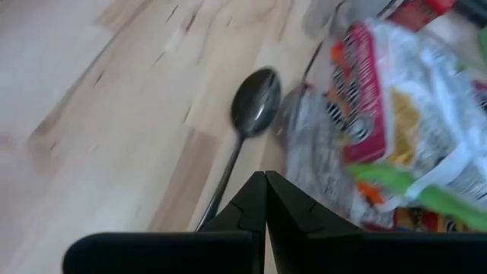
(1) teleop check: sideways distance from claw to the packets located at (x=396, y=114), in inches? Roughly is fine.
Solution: Approximately 2 in to the right.
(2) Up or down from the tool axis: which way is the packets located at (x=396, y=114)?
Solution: Move up.
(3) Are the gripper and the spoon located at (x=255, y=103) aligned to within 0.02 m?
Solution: yes
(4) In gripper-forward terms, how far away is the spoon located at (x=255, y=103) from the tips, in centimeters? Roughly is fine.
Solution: Around 13 cm forward.
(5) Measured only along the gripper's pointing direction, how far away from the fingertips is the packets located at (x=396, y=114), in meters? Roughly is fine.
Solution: About 0.01 m.
